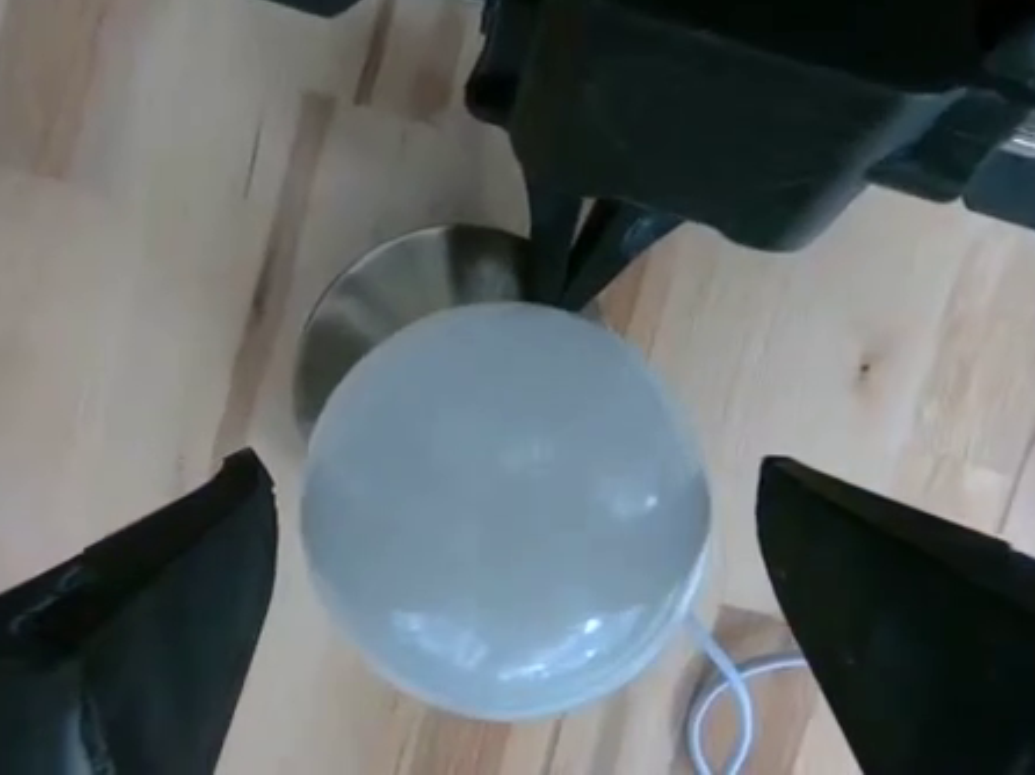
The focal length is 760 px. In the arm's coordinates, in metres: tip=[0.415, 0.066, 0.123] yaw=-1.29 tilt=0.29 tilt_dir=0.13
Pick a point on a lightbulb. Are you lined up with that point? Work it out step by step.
Lightbulb: pixel (504, 516)
Going straight down, the gripper lands at: (521, 490)
Gap right in the image ≈ -0.004 m
Gap up in the image ≈ -0.001 m
Image right, in the arm's axes = (cos(yaw), sin(yaw)) = (cos(-1.29), sin(-1.29)) = (0.277, -0.961)
Image up, in the arm's axes = (-sin(yaw), cos(yaw)) = (0.961, 0.277)
Move = gap right × image right + gap up × image up = -0.004 × (0.277, -0.961) + (-0.001) × (0.961, 0.277) = (-0.002, 0.004) m
New position = tip + move = (0.415, 0.066) + (-0.002, 0.004) = (0.413, 0.070) m
Length of the move = √((-0.002)² + 0.004²) = 0.004 m
Lined up (within 0.02 m)? 0.004 < 0.02, so yes
